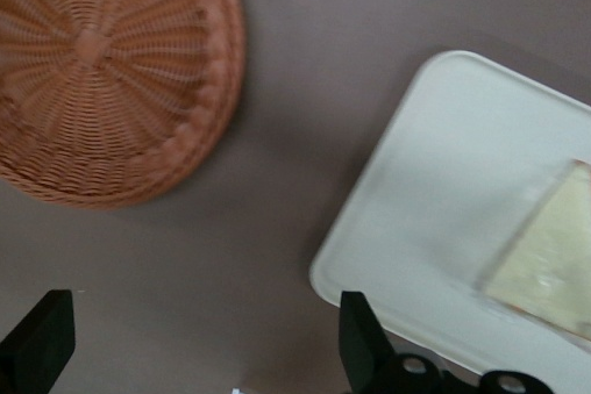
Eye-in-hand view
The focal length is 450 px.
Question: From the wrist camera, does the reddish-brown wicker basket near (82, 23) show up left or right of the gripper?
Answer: Left.

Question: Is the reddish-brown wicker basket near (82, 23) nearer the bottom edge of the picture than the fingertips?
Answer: No.

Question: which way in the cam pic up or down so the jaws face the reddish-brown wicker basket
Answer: Up.

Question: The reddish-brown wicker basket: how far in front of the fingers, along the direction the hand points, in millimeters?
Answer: Approx. 278 millimeters.

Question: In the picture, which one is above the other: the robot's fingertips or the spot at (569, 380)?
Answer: The robot's fingertips.

